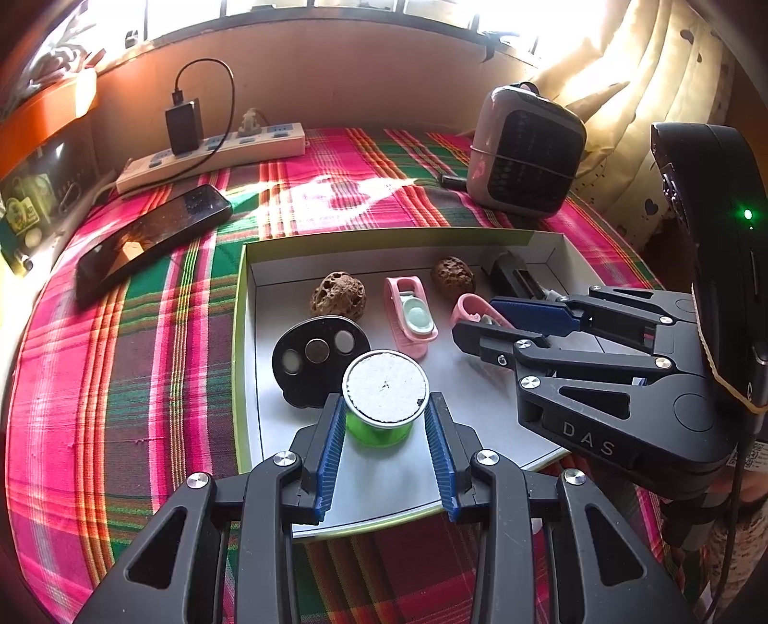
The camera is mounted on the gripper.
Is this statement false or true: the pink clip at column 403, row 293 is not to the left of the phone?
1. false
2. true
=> 2
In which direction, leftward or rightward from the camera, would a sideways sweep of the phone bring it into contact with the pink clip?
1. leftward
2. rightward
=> 2
